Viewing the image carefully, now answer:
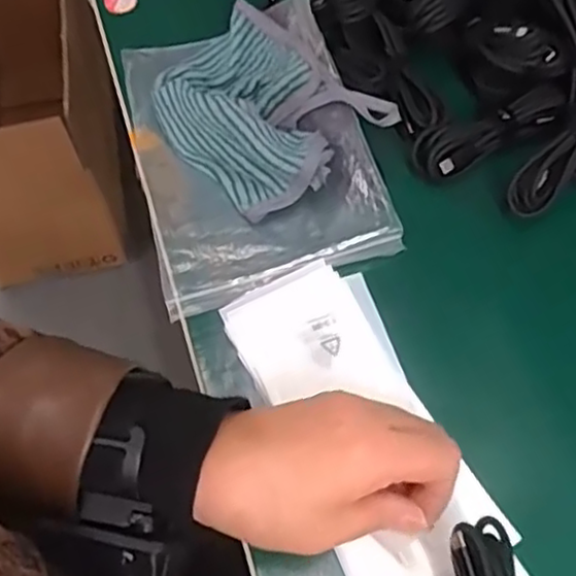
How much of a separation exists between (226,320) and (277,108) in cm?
14.8

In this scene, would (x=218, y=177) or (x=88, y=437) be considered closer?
(x=88, y=437)

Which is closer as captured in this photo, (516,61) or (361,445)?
(361,445)

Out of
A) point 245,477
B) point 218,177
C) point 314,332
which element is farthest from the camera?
point 218,177

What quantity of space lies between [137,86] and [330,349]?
0.231 m

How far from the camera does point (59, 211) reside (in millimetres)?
1083

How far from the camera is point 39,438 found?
30.0cm

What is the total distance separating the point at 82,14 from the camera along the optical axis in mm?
937

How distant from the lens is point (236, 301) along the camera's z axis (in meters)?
0.405

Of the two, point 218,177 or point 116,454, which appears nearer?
point 116,454

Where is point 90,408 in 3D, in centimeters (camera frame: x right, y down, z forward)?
(-8.7, 5.2, 30.6)

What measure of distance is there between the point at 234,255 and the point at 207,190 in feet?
0.170

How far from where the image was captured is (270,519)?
0.981 ft

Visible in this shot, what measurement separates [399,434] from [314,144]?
19.2 centimetres

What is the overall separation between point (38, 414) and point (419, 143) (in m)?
0.278

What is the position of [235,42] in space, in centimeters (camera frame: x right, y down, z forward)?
(-3.7, -17.2, 47.8)

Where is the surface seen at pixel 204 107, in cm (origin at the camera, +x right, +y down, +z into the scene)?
(-5.2, -11.3, 42.9)

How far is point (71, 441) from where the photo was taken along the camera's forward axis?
0.299m

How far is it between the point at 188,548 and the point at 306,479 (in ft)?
0.248

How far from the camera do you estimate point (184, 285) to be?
0.416 metres

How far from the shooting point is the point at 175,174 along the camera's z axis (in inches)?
17.89

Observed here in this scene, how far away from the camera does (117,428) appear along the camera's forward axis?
302 millimetres

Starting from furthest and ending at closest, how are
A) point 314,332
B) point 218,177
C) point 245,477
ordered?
point 218,177, point 314,332, point 245,477
